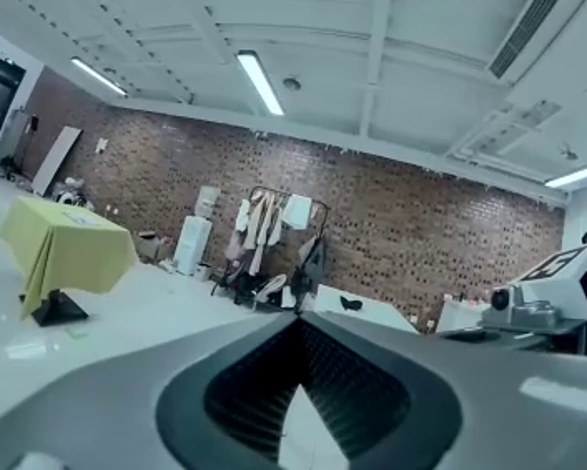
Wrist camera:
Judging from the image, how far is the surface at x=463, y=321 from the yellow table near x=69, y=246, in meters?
3.950 m
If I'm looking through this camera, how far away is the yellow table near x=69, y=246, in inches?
47.6 in
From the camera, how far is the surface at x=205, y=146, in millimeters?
3896 mm
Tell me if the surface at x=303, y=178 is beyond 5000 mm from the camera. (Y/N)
N
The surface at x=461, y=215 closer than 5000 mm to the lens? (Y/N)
Y
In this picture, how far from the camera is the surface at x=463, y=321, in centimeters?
283.9 cm
